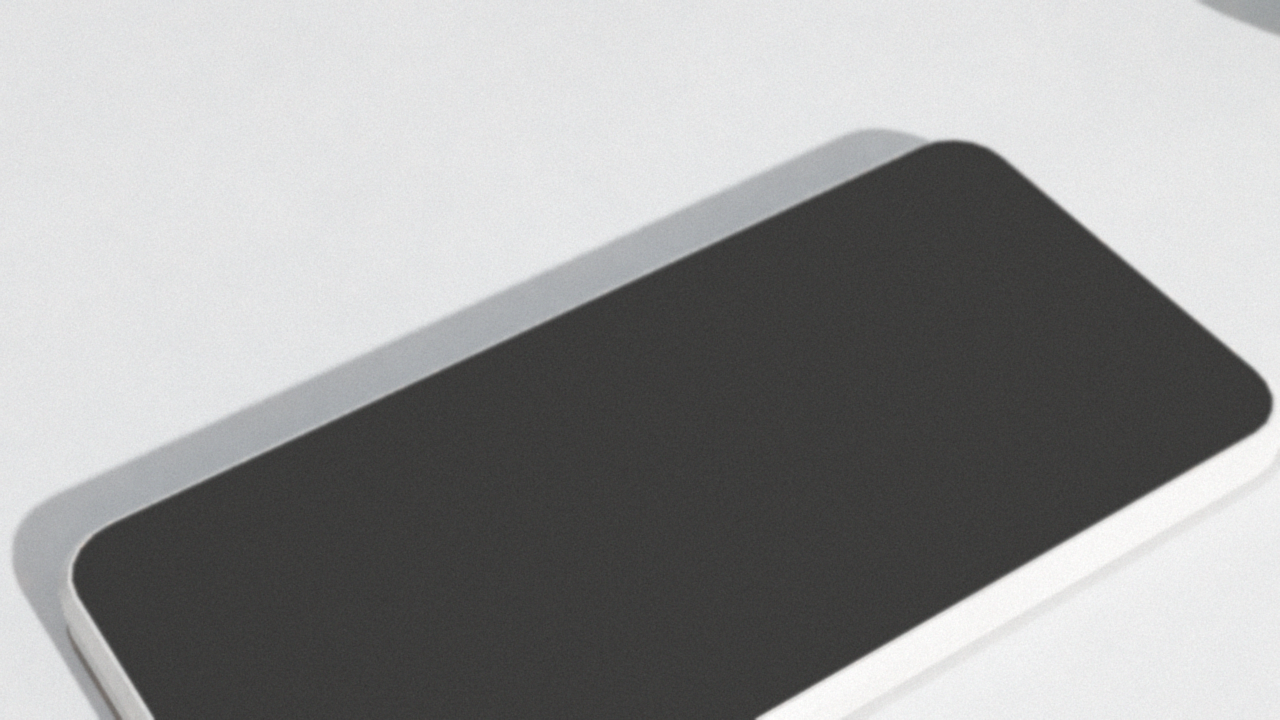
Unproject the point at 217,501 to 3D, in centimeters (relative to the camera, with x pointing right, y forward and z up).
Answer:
(-5.4, 28.4, -1.8)

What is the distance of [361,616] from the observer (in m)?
0.271

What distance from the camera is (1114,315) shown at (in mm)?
307

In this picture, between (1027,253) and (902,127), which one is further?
(902,127)

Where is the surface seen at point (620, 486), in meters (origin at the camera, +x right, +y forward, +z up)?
(-0.002, 0.286, -0.016)

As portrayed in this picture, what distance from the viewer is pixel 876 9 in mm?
368

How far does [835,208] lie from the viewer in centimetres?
32.2

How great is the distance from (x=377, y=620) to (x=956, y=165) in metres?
0.114

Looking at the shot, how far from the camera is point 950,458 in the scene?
289 mm

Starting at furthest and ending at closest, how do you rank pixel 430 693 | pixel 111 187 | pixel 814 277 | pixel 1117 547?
pixel 111 187, pixel 814 277, pixel 1117 547, pixel 430 693

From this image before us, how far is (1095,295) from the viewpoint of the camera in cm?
31.0

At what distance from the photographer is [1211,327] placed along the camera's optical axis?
317 mm

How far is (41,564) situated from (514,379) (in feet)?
0.215

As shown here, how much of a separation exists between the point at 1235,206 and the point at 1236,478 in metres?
0.058

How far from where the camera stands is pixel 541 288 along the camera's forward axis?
1.057 feet

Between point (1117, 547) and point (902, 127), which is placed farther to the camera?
point (902, 127)

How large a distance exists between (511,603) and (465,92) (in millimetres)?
109
